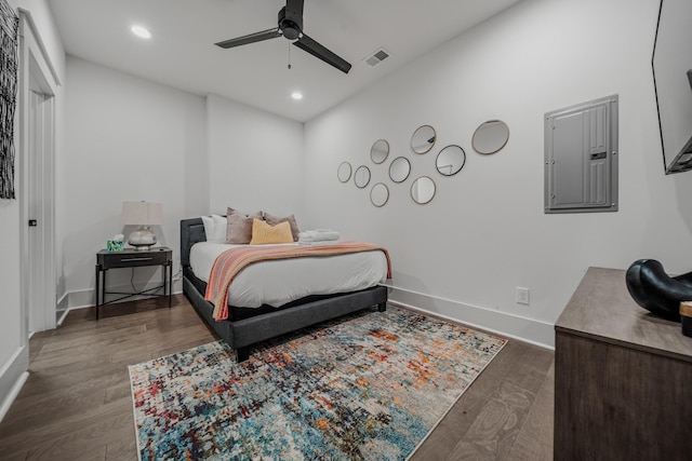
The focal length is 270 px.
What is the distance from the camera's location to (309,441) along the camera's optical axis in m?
1.20

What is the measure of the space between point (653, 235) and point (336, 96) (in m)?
3.65

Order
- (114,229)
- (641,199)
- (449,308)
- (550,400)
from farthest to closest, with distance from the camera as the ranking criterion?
(114,229) > (449,308) > (641,199) > (550,400)

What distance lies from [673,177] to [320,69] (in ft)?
10.7

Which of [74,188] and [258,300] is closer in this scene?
[258,300]

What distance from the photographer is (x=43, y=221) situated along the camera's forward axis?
7.64 feet

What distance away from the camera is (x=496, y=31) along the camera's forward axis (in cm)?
241

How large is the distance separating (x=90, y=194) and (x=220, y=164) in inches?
58.4

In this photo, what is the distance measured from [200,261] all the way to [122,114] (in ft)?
7.28

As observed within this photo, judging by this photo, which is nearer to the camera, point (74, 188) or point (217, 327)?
point (217, 327)

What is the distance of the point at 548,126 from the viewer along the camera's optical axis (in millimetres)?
2109

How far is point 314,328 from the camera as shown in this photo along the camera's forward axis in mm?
2424

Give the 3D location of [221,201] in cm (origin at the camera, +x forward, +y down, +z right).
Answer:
(389, -42, -181)

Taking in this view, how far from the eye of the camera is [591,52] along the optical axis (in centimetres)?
194

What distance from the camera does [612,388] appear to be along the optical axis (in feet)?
2.22

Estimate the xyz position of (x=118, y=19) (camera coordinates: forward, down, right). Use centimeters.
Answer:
(246, -194, -209)

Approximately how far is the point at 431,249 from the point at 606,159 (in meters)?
1.54

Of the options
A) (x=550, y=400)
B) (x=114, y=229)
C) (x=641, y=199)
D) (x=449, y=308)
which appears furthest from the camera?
(x=114, y=229)

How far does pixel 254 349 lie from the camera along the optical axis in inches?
80.5

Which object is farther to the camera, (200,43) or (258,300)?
(200,43)

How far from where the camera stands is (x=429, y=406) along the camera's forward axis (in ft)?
4.72

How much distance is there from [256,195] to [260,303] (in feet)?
8.94

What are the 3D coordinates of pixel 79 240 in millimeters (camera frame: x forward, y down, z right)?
(3080, 112, -3065)
